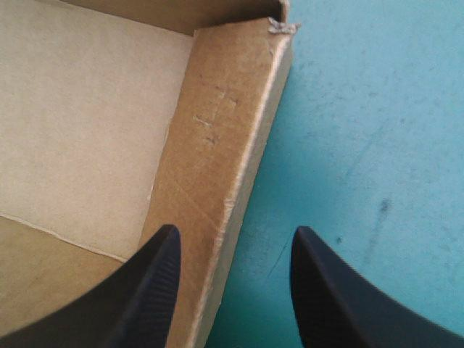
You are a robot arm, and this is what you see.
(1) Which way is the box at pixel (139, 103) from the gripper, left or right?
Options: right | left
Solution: left
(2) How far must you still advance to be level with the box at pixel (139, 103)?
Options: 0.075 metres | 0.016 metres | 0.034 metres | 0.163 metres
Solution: 0.163 metres
